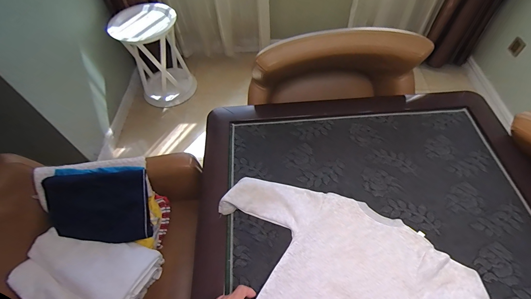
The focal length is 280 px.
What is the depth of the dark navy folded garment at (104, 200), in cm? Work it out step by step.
Edges: (46, 204), (148, 204)
Physical size ≈ 32.3 cm
Apparent size = 148 − 46 = 102 px
Distance from the camera = focal length × physical size ÷ apparent size = 280 × 32.3 ÷ 102 = 88.7 cm
